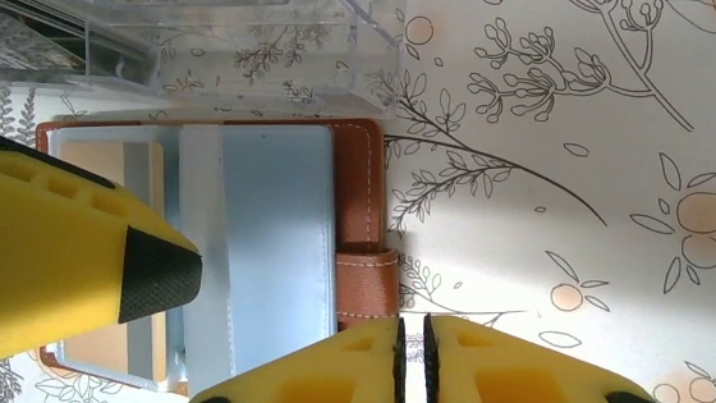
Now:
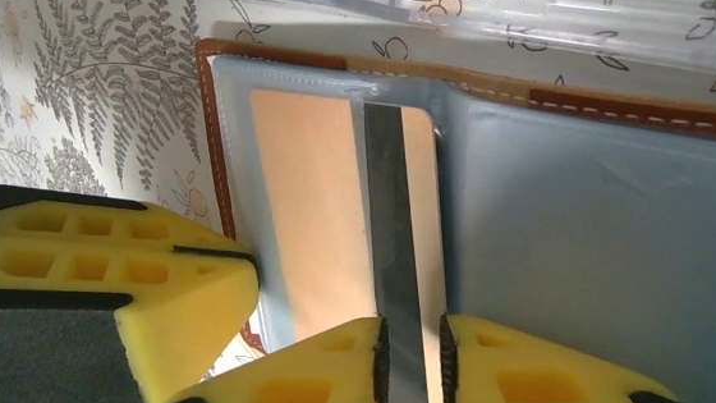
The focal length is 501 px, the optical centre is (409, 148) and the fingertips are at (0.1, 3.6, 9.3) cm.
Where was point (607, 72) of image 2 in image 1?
[254, 116]
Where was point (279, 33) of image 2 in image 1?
[93, 115]
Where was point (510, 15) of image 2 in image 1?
[213, 93]
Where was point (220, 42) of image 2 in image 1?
[55, 123]
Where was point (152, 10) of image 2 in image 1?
out of view
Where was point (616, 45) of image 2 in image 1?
[255, 102]
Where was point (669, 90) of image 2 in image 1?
[277, 120]
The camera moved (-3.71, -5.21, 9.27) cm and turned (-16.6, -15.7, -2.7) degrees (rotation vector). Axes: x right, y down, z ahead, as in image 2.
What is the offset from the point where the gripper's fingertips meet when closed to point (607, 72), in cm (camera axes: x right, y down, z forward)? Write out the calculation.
Same point in image 1: (254, 116)
Lens distortion: small
Without the rotation = (254, 116) rotated by (16.6, 15.7, 2.7) degrees = (397, -37)
Shift in x = 397 - 607 = -210 px
Pixels from centre = 397 - 409 = -12 px
Depth = (focal length * move right - pixels from centre * move ahead) / shift = (501 * (-3.71) - (-12) * 9.27) / (-210) = (-1858.71 - (-111.24)) / (-210) = -1747.47 / (-210) = 8.3 cm
Right of the camera = (x - centre x) * depth / focal length = (607 - 409) * 8.3 / 501 = 3.3 cm
Down from the camera = (y - centre y) * depth / focal length = (72 - 148) * 8.3 / 501 = -1.3 cm
Offset = (right, down, depth) - fingertips = (3.3, -1.3, 8.3) - (0.1, 3.6, 9.3) = (3.2, -4.9, -1.0) cm
Between the fingers? no
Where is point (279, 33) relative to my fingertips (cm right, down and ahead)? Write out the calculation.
Same point in image 1: (93, 115)
Lens distortion: small
Without the rotation = (93, 115) rotated by (16.6, 15.7, 2.7) degrees = (253, -36)
Shift in y = -36 - 33 = -69 px
Pixels from centre = -36 - 148 = -184 px
Depth = (focal length * move down - pixels from centre * move ahead) / shift = (501 * (-5.21) - (-184) * 9.27) / (-69) = (-2610.21 - (-1705.68)) / (-69) = -904.53 / (-69) = 13.1 cm
Right of the camera = (x - centre x) * depth / focal length = (279 - 409) * 13.1 / 501 = -3.4 cm
Down from the camera = (y - centre y) * depth / focal length = (33 - 148) * 13.1 / 501 = -3.0 cm
Offset = (right, down, depth) - fingertips = (-3.4, -3.0, 13.1) - (0.1, 3.6, 9.3) = (-3.5, -6.6, 3.8) cm
Between the fingers? no
